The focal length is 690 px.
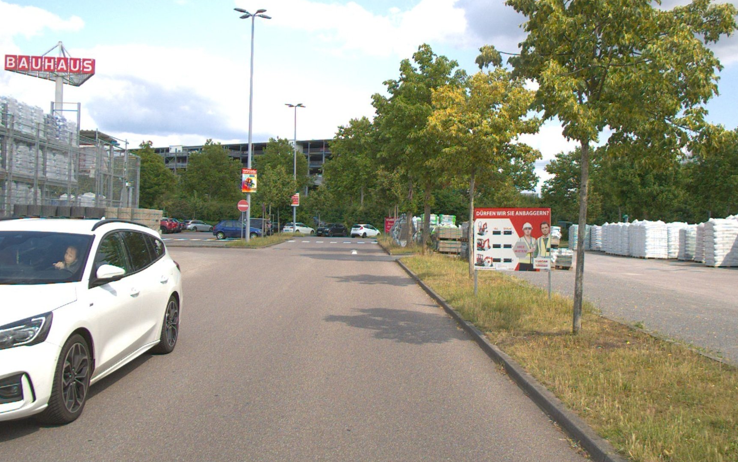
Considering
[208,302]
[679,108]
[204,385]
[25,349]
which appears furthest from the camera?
[208,302]

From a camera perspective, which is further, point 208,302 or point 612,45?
point 208,302

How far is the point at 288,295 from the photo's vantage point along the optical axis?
14434mm

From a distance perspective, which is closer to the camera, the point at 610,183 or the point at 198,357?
the point at 198,357

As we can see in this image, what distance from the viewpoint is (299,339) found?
894 cm

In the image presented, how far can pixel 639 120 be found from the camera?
736 centimetres

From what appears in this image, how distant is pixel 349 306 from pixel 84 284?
23.3ft

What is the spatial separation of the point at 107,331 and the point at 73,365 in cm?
76

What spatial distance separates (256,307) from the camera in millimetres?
12336

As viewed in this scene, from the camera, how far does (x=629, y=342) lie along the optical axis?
311 inches

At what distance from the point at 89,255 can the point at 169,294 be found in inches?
42.4

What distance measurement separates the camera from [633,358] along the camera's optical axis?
7.01m

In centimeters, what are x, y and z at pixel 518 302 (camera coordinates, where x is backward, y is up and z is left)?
(-1095, -108, -237)

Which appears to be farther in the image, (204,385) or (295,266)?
(295,266)

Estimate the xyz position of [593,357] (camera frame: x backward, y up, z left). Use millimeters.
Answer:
(-7217, -1254, -2349)

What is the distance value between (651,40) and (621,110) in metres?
1.27

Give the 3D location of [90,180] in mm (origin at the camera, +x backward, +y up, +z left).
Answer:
(-26124, 1817, 10547)

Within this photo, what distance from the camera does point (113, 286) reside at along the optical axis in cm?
614

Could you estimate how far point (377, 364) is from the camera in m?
7.50

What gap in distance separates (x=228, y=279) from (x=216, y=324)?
313 inches

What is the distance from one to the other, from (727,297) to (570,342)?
402 inches

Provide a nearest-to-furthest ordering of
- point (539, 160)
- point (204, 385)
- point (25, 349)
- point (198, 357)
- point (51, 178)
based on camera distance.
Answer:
point (25, 349) → point (204, 385) → point (198, 357) → point (539, 160) → point (51, 178)

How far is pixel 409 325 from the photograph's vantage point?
33.9ft
